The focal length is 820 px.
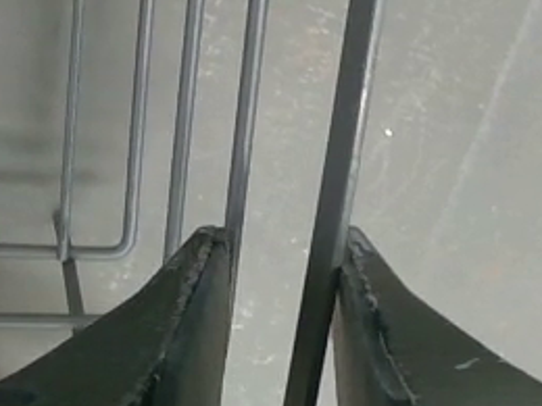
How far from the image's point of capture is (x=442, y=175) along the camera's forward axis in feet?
0.817

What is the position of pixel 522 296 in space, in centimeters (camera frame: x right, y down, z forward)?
(8.3, 3.1, 27.1)

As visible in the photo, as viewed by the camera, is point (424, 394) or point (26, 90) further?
point (26, 90)

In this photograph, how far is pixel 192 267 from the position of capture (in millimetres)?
122

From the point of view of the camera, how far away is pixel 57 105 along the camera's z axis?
0.705 feet

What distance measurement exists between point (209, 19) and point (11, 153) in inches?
2.51

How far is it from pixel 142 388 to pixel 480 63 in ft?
0.613

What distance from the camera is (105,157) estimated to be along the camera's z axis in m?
0.223

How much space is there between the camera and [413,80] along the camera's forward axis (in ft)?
0.776

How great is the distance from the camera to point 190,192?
0.760 feet

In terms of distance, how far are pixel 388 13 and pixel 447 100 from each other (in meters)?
0.033

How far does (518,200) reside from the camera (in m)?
0.258

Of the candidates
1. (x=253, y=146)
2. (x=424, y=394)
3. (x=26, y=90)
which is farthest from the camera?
(x=253, y=146)

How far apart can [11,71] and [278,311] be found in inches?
4.14

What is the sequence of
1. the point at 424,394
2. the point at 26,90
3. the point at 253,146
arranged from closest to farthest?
the point at 424,394 < the point at 26,90 < the point at 253,146

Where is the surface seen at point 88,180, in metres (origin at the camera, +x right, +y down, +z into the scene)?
(-0.050, -0.007, 0.224)

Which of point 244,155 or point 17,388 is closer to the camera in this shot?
point 17,388

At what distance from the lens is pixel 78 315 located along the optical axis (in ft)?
0.770

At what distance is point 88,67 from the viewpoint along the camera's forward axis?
21.4cm

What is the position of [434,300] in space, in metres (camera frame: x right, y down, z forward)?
(0.052, 0.031, 0.263)

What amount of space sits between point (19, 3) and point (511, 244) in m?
0.166

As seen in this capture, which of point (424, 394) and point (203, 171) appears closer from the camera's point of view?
point (424, 394)

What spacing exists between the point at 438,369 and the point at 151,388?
29mm
